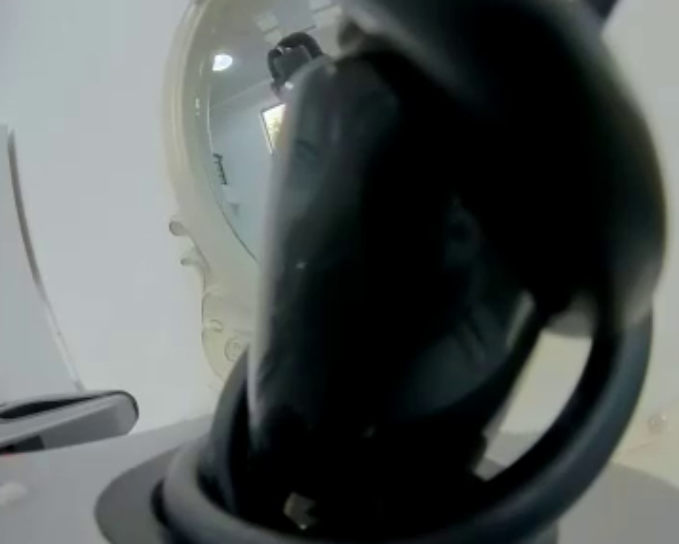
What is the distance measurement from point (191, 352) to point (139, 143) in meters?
0.393

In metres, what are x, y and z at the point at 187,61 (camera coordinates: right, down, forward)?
(-0.230, -0.324, 0.344)

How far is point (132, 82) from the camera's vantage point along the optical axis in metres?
0.384

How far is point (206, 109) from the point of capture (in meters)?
0.384

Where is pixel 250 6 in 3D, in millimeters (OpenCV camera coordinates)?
(-136, -419, 339)

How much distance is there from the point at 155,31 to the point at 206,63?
0.459ft

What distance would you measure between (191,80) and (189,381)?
0.551 metres

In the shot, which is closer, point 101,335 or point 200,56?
point 200,56

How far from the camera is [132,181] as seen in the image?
437 mm

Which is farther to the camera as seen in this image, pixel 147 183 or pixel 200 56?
pixel 147 183

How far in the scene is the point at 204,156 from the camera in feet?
1.298

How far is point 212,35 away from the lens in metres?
0.344

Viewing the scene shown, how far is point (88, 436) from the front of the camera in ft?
0.367

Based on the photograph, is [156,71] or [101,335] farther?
[101,335]

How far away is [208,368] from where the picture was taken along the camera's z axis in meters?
0.484

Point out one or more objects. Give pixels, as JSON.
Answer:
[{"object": "hair dryer", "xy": [419, 223]}, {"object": "cord", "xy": [617, 352]}]

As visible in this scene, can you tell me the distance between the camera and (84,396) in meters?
0.139

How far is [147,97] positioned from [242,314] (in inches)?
15.92
